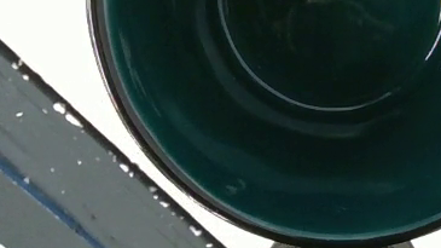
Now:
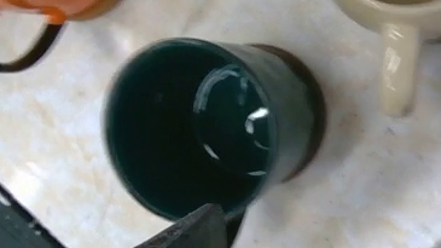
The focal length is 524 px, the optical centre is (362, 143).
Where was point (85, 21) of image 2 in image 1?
out of view
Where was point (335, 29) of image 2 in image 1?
out of view
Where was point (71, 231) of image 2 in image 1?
[73, 81]
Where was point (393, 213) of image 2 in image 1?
out of view
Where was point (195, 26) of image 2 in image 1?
out of view
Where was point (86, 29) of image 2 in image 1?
out of view
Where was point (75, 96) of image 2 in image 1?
out of view
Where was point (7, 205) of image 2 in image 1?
out of view
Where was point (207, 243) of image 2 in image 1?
on the gripper
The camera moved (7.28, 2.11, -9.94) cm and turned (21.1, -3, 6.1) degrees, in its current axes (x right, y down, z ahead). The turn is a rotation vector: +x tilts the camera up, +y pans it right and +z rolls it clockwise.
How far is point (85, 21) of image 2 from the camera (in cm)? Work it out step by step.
Match in image 1: out of view, so can't triangulate
Depth by eye ≈ 34.4 cm
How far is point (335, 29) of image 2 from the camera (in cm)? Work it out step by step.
Match in image 1: out of view, so can't triangulate
Depth by eye ≈ 31.8 cm
